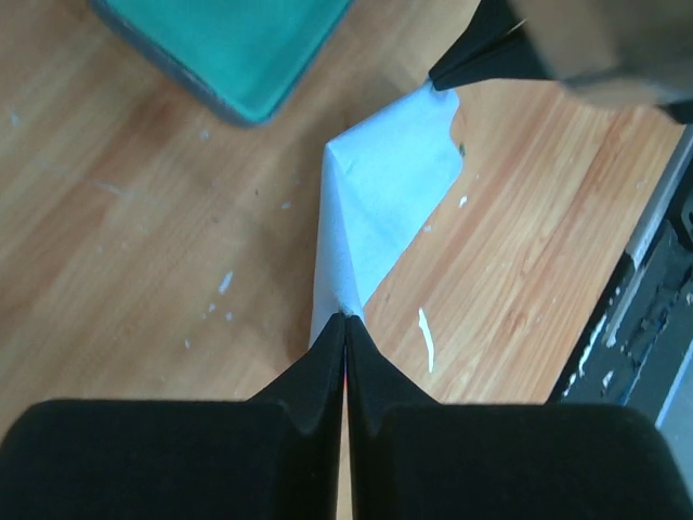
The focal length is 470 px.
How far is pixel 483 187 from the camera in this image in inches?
9.58

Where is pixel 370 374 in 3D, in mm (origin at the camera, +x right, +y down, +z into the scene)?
(5, 23, 94)

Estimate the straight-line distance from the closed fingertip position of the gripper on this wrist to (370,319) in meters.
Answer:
0.067

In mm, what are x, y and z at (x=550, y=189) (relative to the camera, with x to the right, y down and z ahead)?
(119, -41, 271)

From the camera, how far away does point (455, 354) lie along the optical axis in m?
0.244

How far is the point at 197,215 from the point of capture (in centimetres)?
17.0

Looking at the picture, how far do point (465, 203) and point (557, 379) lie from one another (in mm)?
139

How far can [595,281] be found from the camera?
30.4cm

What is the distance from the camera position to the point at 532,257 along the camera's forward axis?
269 mm

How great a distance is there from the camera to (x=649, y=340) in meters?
0.344

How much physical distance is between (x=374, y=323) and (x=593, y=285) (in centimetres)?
17.3

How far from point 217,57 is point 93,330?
4.07 inches

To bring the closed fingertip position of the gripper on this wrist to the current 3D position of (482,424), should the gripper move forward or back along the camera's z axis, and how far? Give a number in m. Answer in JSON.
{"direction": "back", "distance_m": 0.116}

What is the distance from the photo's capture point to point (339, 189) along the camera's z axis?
0.183 meters

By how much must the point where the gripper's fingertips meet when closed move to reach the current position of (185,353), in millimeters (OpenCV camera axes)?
(-58, 15, 23)

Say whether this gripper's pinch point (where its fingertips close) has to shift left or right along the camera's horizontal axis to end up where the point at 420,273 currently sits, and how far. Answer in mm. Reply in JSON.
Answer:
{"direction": "right", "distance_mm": 37}

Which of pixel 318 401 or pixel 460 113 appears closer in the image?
pixel 318 401

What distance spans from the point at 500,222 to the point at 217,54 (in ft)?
0.539

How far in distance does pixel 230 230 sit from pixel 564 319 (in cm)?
21.8

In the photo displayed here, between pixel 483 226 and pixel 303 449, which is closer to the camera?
pixel 303 449

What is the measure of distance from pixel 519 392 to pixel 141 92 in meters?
0.248

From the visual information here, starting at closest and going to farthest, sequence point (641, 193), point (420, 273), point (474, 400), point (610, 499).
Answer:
point (610, 499) < point (420, 273) < point (474, 400) < point (641, 193)

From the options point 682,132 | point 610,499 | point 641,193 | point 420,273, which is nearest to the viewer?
point 610,499

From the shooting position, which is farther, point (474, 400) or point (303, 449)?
point (474, 400)

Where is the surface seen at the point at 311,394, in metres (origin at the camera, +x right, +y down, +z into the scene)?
(-0.006, 0.024, 0.082)

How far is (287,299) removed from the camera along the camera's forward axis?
0.191 meters

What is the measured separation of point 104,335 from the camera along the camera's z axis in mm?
157
